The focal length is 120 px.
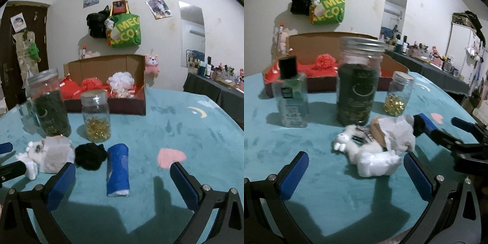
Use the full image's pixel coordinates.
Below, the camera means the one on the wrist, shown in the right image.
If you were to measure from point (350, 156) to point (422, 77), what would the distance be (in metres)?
0.571

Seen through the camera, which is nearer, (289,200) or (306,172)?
(289,200)

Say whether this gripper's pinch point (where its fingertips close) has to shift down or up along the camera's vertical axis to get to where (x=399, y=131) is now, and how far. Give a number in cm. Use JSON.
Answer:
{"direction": "up", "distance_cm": 2.0}

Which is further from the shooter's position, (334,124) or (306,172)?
(334,124)

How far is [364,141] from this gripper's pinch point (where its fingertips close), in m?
0.021

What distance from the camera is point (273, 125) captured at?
14.4 centimetres

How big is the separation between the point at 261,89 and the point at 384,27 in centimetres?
419.3

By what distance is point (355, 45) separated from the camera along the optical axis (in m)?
0.103

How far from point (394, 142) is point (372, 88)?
7.5 cm

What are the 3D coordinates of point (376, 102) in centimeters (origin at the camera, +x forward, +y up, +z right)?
(24.6, 4.1, 2.3)

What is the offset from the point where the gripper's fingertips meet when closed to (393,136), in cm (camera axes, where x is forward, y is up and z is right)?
(1.9, 1.4, 4.9)

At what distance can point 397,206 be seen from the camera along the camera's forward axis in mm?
98

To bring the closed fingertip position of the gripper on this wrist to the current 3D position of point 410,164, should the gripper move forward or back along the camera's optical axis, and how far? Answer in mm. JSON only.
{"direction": "back", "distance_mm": 35}

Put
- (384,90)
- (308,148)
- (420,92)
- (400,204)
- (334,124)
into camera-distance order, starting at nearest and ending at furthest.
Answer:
(400,204) → (308,148) → (334,124) → (384,90) → (420,92)

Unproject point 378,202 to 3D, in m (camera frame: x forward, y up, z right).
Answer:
(0.100, -0.085, 0.015)

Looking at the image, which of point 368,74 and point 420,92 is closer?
point 368,74

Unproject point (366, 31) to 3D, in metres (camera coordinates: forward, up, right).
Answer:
(0.981, 0.989, 0.035)

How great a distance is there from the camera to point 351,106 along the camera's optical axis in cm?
15.1

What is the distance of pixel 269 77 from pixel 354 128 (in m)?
0.235

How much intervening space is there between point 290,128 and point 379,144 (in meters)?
0.132

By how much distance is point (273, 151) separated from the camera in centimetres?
11.3

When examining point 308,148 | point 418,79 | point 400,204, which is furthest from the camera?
point 418,79

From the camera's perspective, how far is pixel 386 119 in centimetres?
15.9

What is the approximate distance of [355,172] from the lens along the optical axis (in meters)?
0.124

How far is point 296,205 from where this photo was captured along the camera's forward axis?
0.078 m

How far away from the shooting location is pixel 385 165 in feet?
0.384

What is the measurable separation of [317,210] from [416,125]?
177 mm
